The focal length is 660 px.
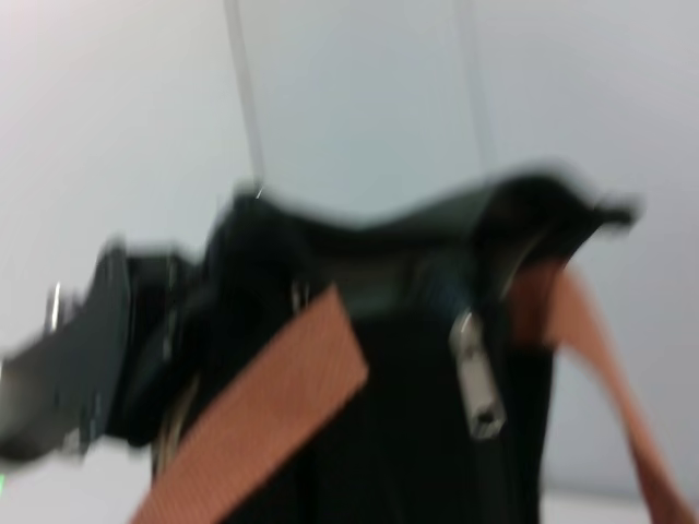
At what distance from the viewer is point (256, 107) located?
0.850 meters

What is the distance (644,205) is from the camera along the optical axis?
1.649 ft

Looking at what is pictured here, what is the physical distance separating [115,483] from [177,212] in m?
0.310

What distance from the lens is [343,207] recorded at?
2.469ft

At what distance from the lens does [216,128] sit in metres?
0.840

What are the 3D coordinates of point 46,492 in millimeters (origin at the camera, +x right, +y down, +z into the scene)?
(-303, 225, 653)

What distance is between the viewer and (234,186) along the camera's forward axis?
84.7 centimetres

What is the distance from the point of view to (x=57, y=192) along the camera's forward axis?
2.354ft

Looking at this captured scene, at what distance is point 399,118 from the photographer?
0.668 meters

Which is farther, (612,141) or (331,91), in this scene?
(331,91)

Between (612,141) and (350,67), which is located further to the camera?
(350,67)

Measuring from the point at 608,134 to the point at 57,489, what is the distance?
23.76 inches

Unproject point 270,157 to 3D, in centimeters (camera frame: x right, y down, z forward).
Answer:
(-11.0, -13.5, 84.2)

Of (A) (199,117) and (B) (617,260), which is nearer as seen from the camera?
(B) (617,260)

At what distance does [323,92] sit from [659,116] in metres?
0.376

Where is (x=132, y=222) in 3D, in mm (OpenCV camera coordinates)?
(-257, -48, 763)

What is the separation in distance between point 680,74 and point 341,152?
14.40 inches

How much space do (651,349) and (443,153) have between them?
253mm

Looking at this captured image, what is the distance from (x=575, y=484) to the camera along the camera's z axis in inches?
23.70

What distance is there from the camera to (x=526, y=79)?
55.7 cm

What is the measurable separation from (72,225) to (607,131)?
1.792ft
